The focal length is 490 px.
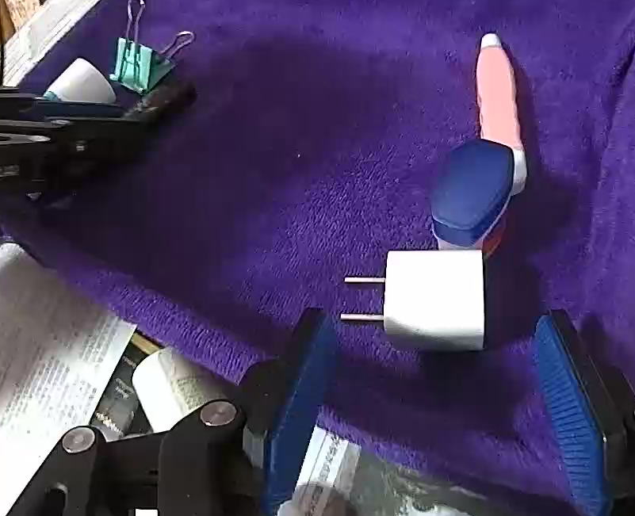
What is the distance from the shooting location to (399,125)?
198mm

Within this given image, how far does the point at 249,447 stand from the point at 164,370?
79 mm

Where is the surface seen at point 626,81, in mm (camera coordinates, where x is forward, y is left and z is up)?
(152, -119, 68)

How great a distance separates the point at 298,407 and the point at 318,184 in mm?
119

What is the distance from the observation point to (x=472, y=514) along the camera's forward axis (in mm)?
129

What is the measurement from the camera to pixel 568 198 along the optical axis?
161 mm

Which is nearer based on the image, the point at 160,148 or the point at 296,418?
the point at 296,418

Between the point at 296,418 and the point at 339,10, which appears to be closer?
the point at 296,418

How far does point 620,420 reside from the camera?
0.069 m

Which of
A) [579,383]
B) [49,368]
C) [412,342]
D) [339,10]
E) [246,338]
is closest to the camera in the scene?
[579,383]

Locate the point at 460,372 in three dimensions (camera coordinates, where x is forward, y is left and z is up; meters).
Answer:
(0.147, -0.044, -0.037)

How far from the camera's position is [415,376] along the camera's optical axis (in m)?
0.150

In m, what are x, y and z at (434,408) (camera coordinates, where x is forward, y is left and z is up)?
(0.144, -0.034, -0.048)

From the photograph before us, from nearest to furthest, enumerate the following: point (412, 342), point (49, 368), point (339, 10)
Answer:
point (412, 342), point (49, 368), point (339, 10)

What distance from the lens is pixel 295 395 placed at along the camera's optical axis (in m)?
0.090

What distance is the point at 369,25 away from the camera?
0.765 feet

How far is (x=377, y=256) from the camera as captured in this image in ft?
0.568

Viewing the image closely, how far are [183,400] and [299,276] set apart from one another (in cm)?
6.3

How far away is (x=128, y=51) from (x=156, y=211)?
0.114m

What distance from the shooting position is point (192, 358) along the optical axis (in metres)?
0.143

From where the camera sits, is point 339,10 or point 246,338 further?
point 339,10

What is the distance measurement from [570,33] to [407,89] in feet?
0.269

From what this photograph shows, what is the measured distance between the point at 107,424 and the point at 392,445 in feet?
0.372
